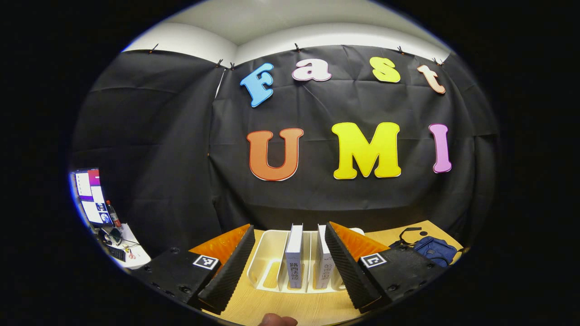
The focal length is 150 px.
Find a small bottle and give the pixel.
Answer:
(113, 217)

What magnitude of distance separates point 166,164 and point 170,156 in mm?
48

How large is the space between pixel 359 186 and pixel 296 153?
12.88 inches

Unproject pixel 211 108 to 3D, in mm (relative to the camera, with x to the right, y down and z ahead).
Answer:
(-487, -403, 746)

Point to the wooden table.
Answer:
(290,308)

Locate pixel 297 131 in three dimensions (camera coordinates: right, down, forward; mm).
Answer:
(37, -176, 643)

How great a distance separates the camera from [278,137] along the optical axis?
26.30 inches

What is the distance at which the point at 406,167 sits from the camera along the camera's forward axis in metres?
0.501

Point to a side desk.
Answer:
(135, 250)

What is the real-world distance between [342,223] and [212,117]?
97.7 cm

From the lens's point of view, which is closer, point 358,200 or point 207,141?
point 358,200

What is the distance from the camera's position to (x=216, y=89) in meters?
0.759

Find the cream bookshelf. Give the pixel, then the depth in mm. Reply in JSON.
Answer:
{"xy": [272, 253], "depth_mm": 404}

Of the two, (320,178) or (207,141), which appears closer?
(320,178)

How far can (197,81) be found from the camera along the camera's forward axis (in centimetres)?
62.8

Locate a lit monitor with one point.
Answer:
[90, 197]

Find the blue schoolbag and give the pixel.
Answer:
(434,250)

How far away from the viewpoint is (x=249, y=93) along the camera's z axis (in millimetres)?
737

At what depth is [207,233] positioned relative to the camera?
66.1cm

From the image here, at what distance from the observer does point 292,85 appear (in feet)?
2.174

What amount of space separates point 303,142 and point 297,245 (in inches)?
19.23

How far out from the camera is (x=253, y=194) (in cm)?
69.2
